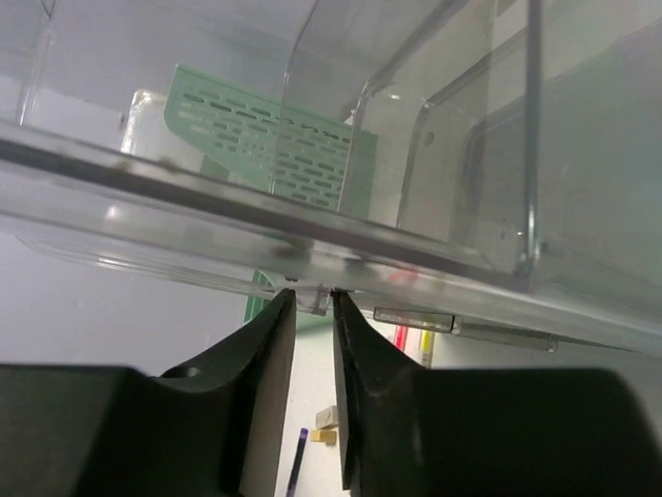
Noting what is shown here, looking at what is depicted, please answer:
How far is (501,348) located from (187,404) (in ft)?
0.86

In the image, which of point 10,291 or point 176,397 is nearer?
point 176,397

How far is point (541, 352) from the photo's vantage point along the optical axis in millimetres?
240

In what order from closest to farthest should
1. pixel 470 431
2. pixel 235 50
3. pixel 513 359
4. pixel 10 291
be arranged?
pixel 470 431 < pixel 235 50 < pixel 513 359 < pixel 10 291

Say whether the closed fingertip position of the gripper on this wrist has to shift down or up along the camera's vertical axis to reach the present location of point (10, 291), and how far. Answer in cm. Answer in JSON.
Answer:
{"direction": "down", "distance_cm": 5.7}

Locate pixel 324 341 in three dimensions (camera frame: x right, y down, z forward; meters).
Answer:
(-0.010, 0.126, 0.592)

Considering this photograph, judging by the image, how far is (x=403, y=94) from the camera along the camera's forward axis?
220mm

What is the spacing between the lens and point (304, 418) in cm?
59.6

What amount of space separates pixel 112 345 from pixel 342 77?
849mm

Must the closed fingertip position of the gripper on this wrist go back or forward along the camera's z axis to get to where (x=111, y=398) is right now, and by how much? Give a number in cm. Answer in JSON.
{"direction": "back", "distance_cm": 11.1}

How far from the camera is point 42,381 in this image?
0.03m

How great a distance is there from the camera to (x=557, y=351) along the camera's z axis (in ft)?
0.75

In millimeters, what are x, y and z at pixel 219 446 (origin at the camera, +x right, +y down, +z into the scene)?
(-18, 31, 64)

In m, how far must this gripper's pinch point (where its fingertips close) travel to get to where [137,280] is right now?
0.85

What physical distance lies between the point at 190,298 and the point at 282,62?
2.596 ft

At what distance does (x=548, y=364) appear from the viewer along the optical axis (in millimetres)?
234

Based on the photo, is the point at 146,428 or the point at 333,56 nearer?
the point at 146,428

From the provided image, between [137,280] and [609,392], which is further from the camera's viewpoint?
[137,280]

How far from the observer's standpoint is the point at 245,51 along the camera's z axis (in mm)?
205

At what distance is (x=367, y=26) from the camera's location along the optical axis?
197 mm

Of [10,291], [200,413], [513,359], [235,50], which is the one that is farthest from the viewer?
[10,291]

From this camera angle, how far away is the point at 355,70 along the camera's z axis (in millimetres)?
214

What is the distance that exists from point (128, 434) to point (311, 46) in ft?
0.67

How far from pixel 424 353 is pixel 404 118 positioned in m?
0.20

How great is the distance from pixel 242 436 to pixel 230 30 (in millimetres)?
189

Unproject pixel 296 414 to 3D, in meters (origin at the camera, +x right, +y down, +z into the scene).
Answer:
(-0.055, 0.251, 0.635)

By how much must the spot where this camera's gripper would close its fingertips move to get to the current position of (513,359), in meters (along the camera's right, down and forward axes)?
(0.123, 0.051, 0.109)
